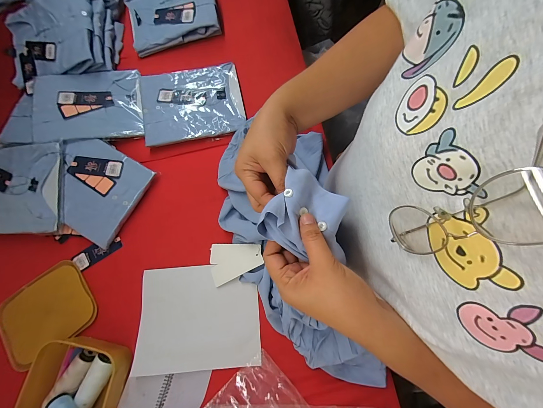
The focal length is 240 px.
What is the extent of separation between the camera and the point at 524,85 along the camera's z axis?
0.142 meters

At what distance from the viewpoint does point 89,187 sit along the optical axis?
22.79 inches

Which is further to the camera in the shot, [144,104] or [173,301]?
[144,104]

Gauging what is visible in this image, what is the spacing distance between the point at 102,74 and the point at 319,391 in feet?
3.047

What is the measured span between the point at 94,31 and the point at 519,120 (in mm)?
885

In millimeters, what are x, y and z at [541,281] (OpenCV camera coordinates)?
(166, 48, 150)

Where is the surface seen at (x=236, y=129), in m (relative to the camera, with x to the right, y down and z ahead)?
(-0.089, -0.189, 0.621)

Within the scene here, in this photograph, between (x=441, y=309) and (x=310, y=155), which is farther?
(x=310, y=155)

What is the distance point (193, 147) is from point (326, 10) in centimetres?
100.0

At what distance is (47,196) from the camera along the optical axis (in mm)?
566

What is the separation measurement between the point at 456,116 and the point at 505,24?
0.057 metres

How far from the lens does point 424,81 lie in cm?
19.8

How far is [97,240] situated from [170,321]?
256mm

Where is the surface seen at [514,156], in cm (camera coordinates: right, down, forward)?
(15.1, -3.0, 15.1)

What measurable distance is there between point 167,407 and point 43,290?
14.55 inches

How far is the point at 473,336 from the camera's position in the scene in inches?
7.42

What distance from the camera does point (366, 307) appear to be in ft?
0.724

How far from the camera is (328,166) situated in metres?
0.586

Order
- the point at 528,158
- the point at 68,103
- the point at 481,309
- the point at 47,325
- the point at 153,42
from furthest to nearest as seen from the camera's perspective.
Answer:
1. the point at 153,42
2. the point at 68,103
3. the point at 47,325
4. the point at 481,309
5. the point at 528,158

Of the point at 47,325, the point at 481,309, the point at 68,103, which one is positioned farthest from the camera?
the point at 68,103

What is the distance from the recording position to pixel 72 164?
1.939ft

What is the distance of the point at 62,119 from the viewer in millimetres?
604

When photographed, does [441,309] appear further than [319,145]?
No
